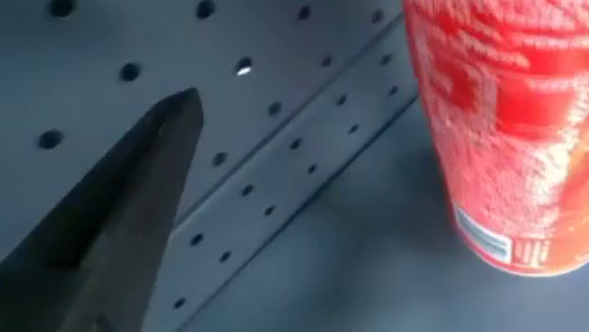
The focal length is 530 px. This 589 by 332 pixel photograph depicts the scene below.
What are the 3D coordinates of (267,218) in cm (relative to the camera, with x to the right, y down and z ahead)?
(-1.0, 2.1, 22.0)

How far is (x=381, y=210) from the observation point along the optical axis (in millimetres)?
225

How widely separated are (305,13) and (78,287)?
0.109 m

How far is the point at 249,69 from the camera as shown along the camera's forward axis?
0.161 meters

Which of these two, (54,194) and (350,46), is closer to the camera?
(54,194)

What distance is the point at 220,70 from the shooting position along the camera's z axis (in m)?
0.154

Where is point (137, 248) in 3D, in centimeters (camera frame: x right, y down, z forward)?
(-2.7, 1.4, 9.9)

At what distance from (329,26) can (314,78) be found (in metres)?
0.020

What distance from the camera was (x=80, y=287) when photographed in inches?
3.19

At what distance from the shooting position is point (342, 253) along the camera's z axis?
0.729ft

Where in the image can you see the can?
(529, 88)

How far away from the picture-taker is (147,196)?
0.335 ft

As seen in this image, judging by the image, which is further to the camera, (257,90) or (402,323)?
(402,323)

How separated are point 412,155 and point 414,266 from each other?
5.0 centimetres

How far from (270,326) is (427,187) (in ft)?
0.281

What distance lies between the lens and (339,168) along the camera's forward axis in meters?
0.234

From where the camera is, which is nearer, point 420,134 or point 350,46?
point 350,46

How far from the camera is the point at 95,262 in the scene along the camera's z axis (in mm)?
85
